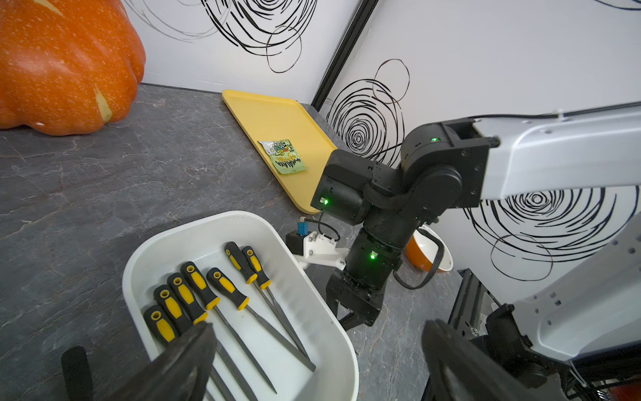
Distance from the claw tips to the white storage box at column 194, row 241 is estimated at 23 cm.
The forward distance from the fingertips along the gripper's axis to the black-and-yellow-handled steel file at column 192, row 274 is 14 cm.
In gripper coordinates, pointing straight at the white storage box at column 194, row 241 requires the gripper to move down.
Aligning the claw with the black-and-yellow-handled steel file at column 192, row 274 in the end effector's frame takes 15 cm left and 11 cm down.
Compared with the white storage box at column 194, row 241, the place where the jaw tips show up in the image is lower.
